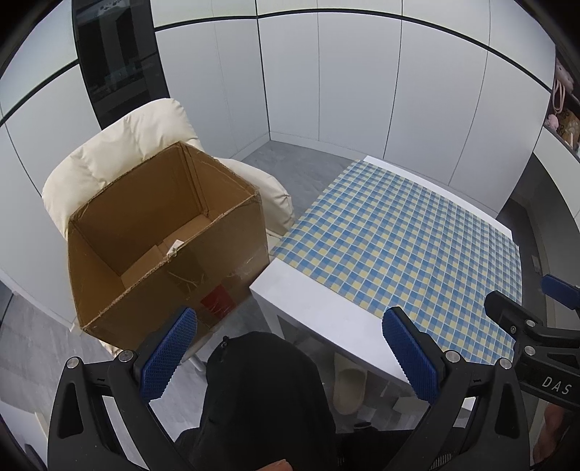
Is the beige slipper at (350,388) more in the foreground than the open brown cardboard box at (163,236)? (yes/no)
No
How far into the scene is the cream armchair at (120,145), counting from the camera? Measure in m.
About 0.450 m
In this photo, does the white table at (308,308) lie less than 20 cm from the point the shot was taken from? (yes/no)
No
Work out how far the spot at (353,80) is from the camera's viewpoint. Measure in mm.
About 983 mm
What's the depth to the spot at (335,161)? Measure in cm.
About 141.1 cm
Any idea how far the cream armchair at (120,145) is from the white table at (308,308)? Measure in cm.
About 64.9 cm
